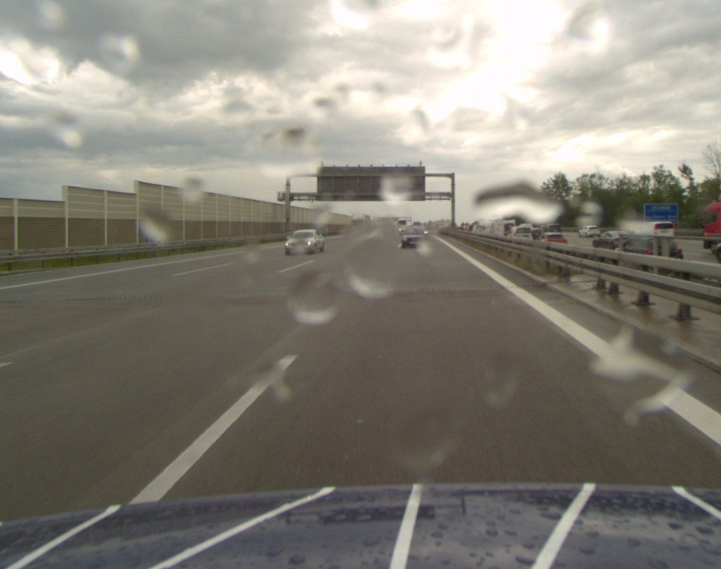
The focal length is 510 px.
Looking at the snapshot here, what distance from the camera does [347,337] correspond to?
7801mm

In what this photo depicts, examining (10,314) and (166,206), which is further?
(166,206)

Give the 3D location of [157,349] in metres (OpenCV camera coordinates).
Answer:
(-2.81, 0.88, 7.74)

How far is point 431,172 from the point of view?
77.3 metres

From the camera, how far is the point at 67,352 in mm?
7934

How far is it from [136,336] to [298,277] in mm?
8821

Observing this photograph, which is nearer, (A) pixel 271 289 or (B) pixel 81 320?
(B) pixel 81 320

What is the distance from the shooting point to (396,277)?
15886 millimetres

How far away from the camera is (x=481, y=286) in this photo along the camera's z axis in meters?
12.7

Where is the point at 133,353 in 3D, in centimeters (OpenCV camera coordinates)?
(-311, 92, 768)

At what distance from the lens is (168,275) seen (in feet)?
67.1

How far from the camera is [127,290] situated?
52.0ft

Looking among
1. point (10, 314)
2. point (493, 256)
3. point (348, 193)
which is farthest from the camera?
point (348, 193)

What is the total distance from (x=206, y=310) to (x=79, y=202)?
28.7m

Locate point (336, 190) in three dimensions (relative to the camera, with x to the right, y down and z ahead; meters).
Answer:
(-3.37, -14.91, 79.63)

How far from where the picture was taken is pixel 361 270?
61.0 feet

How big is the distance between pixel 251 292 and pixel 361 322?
19.2ft

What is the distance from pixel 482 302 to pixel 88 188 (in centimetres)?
3331

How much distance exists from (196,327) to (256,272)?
35.5 feet

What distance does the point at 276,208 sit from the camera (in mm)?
80631

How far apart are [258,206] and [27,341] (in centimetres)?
6389

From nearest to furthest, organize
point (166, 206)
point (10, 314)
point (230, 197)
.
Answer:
point (10, 314)
point (166, 206)
point (230, 197)

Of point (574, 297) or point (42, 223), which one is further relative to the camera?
point (42, 223)
